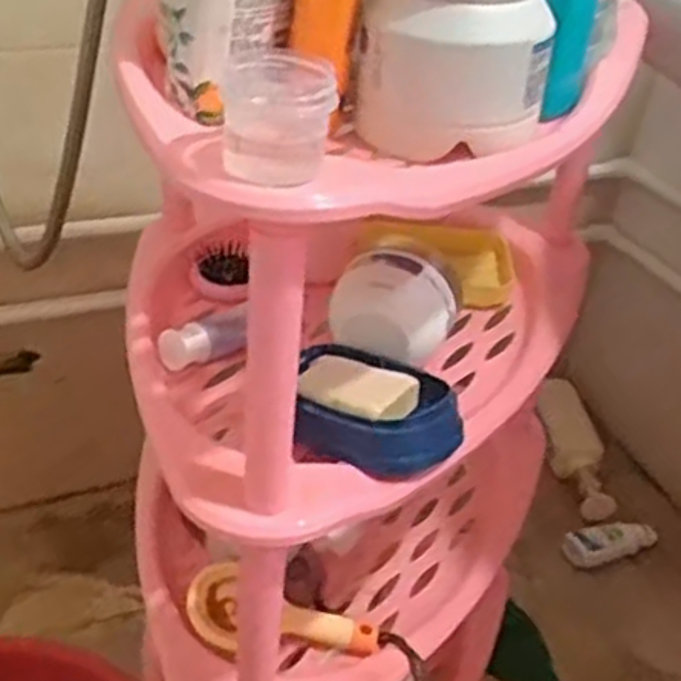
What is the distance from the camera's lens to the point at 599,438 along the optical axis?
1.36 metres

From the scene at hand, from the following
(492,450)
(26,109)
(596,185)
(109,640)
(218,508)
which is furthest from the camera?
(596,185)

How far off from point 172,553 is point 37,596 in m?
0.38

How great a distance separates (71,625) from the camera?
43.39 inches

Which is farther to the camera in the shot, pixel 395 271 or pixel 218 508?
pixel 395 271

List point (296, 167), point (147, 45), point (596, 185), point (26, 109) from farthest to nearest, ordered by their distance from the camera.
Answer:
point (596, 185)
point (26, 109)
point (147, 45)
point (296, 167)

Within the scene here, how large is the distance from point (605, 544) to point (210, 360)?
0.73 m

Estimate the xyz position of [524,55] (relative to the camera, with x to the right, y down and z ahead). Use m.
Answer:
(0.101, -0.157, 0.544)

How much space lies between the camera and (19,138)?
89.6 centimetres

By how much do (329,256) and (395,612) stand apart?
0.29 m

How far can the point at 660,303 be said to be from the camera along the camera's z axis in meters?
1.30

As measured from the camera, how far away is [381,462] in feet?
2.02

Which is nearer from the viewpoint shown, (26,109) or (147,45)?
(147,45)

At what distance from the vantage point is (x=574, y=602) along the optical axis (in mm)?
1287

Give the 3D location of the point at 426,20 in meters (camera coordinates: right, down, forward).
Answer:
(0.045, -0.168, 0.516)

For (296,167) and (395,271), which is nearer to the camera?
(296,167)

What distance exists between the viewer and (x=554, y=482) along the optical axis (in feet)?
4.31

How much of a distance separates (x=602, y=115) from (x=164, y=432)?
35.0 centimetres

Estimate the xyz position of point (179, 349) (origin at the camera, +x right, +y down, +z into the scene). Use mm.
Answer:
(-113, 6, 695)

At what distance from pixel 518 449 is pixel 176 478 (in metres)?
0.45

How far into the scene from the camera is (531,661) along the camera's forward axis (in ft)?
3.69

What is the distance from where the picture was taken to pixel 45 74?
875mm

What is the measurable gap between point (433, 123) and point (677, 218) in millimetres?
772
